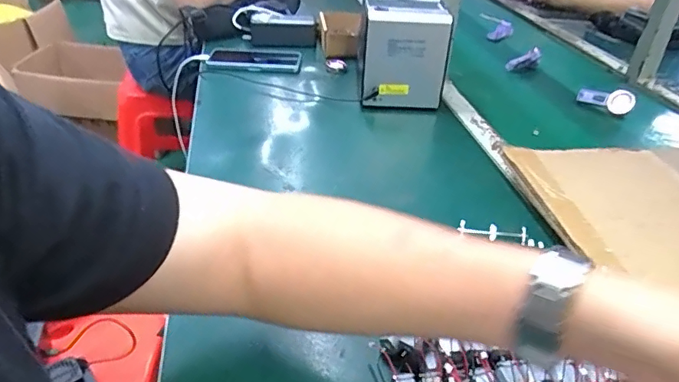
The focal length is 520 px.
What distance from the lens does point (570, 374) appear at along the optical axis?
36.8 centimetres

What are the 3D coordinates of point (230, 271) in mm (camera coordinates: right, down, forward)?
(-71, 52, 337)

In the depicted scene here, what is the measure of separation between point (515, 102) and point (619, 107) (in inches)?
7.14

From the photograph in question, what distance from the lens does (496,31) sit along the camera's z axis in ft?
4.20

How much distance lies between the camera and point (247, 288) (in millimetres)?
336

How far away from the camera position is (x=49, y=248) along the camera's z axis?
25.2 centimetres

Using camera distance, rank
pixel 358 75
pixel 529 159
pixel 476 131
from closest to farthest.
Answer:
pixel 529 159 < pixel 476 131 < pixel 358 75

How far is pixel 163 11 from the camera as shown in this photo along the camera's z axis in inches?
51.83

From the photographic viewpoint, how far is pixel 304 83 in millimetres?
903

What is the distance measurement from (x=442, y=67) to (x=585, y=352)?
23.44 inches

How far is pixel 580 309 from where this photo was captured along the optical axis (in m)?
0.25

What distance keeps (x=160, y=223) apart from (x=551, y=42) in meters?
1.29

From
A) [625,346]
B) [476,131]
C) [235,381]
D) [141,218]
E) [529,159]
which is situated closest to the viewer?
[625,346]

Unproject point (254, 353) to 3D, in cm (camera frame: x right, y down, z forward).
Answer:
(-6.9, 13.1, 41.6)

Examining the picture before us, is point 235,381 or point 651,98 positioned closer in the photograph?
point 235,381

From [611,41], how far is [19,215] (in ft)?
5.00

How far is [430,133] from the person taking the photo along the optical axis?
78.1cm

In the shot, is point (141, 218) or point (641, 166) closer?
point (141, 218)

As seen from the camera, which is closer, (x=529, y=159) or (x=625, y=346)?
(x=625, y=346)

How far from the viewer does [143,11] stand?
4.388ft

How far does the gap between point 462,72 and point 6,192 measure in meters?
0.92

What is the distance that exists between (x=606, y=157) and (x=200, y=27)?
76.4 centimetres

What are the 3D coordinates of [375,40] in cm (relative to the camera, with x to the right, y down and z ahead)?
(5.3, -22.4, 76.9)
